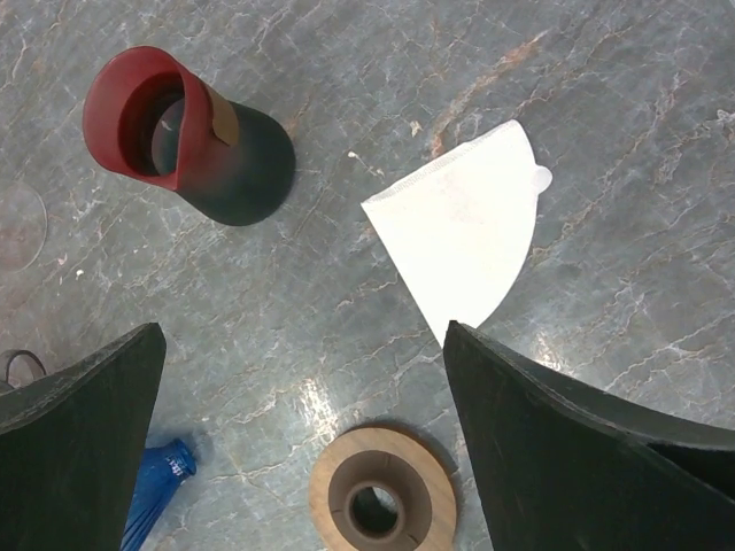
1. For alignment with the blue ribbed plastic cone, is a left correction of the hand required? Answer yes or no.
Yes.
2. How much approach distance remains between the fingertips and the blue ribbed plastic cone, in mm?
41
